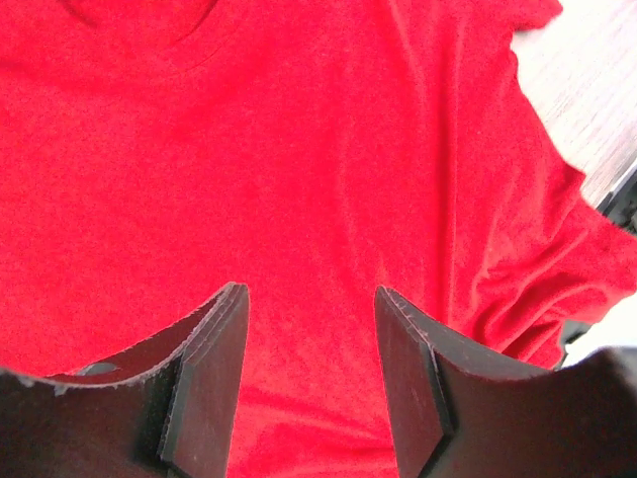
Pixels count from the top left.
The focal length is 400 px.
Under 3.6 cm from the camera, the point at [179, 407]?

no

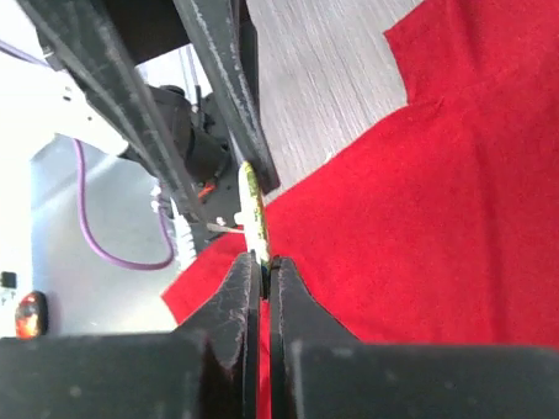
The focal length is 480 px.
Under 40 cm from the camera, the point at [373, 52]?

no

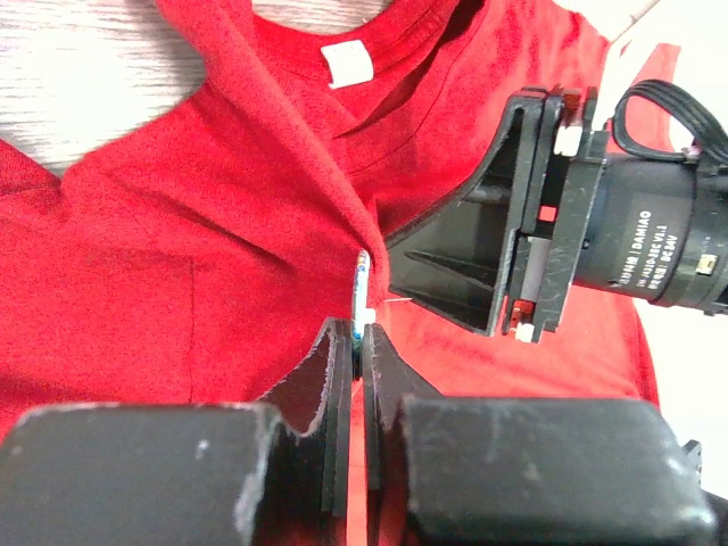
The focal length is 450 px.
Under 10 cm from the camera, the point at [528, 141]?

no

